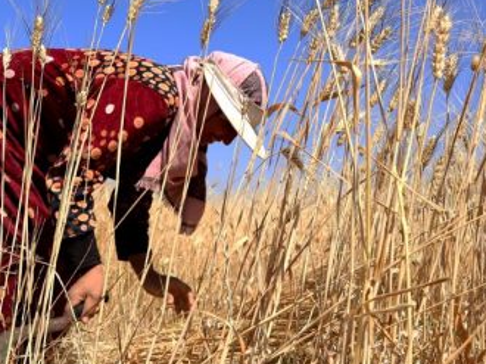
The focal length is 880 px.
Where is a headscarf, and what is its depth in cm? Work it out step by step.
Location: (184, 131)
Endpoints: (181, 232), (227, 53)
Span in the image = √((227 - 181)² + (232 - 53)²) = 185 px
Physical span ≈ 48.8 cm
Distance from the camera = focal length · physical span / span in the image = 880 · 48.8 / 185 = 232.1 cm
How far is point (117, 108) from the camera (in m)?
2.226
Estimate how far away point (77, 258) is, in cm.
238.1
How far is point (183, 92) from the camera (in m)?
2.346
